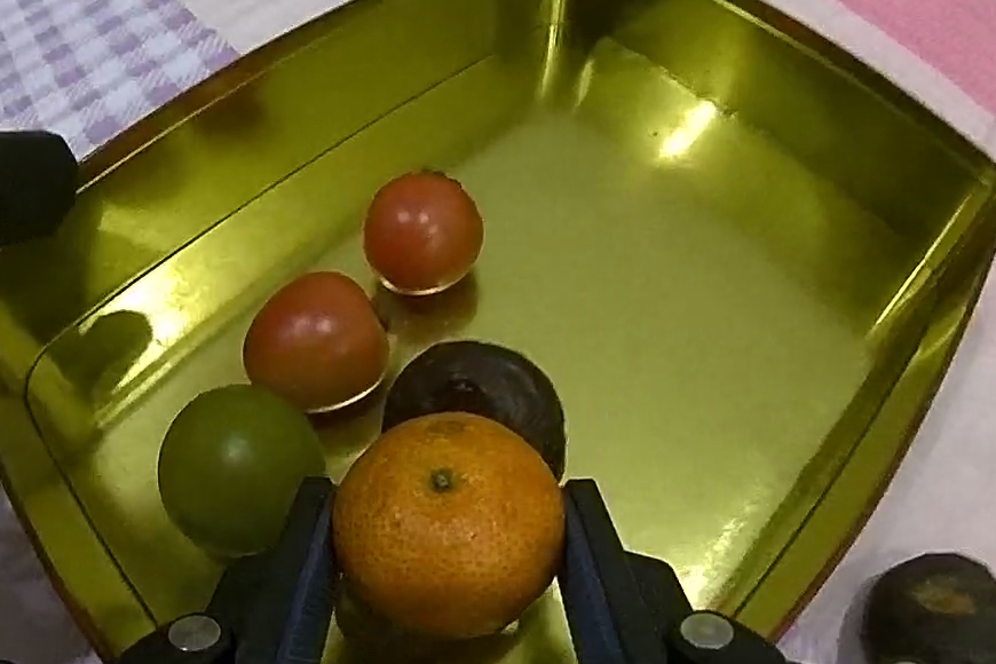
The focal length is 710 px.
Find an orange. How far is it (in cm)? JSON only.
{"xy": [451, 508], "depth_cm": 10.0}
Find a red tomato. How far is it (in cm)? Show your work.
Location: (420, 219)
Edge pixels: (423, 172), (423, 293)
Span in pixels = 293 − 172 = 121 px
Actual span ≈ 3.0 cm
Depth = focal length × actual span / span in pixels = 710 × 3.0 / 121 = 17.6 cm
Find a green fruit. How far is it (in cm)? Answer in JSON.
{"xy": [235, 457], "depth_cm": 13.2}
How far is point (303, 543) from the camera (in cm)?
9.9
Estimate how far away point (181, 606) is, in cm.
14.5
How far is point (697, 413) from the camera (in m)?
0.168
